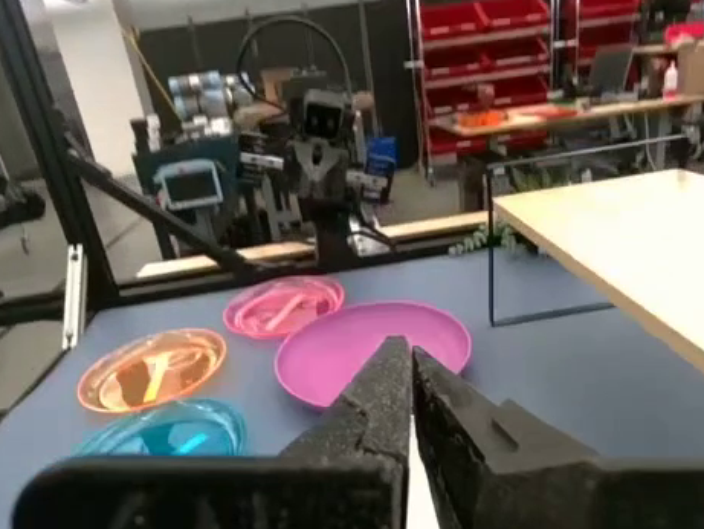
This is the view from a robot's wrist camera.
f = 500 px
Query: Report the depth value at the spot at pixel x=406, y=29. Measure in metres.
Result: about 4.1m
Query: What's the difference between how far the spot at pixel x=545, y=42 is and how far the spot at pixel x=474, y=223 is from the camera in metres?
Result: about 3.2m
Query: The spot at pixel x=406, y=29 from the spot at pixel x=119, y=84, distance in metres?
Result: about 2.6m
